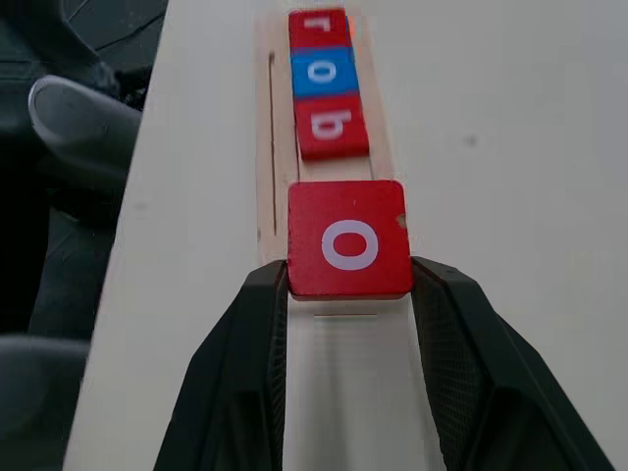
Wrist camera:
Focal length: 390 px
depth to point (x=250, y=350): 0.07 m
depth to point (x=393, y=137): 0.19 m
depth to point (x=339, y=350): 0.16 m
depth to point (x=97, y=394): 0.16 m
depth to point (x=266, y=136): 0.20 m
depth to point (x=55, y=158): 0.35 m
